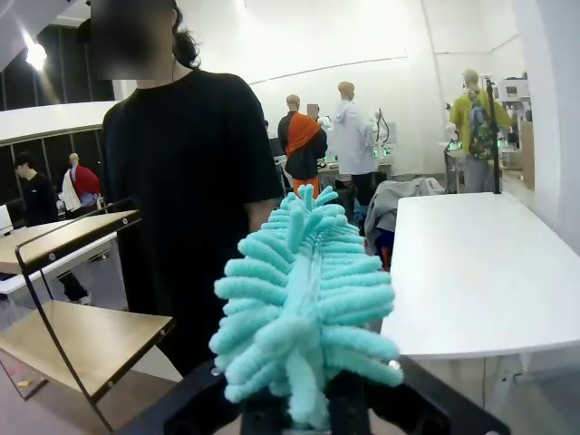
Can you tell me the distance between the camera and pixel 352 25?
4391 millimetres

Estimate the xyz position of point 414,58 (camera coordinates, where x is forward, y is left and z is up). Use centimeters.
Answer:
(443.2, -204.0, 264.9)

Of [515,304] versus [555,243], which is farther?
[555,243]

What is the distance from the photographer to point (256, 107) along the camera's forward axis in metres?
0.64

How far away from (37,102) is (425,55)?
22.046 ft

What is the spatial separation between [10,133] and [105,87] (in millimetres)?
2238

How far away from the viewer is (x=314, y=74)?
4759 millimetres

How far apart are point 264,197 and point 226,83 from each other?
0.24m

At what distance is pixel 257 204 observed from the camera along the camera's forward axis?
666 mm

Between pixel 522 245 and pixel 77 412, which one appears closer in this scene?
pixel 77 412

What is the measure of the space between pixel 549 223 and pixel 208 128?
1390mm

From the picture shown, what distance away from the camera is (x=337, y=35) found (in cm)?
448.0

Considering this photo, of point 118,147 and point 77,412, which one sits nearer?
point 77,412

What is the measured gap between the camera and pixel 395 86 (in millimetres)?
4645

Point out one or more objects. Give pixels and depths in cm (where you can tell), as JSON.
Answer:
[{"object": "black T-shirt", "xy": [195, 190], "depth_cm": 61.9}, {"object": "shelf", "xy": [95, 340]}, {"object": "fluffy teal microfibre duster", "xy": [304, 304]}]

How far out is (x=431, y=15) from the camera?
415.5 cm

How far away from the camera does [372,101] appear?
4.78 meters

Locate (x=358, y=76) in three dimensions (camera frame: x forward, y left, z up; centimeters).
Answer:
(467.8, -115.1, 234.4)
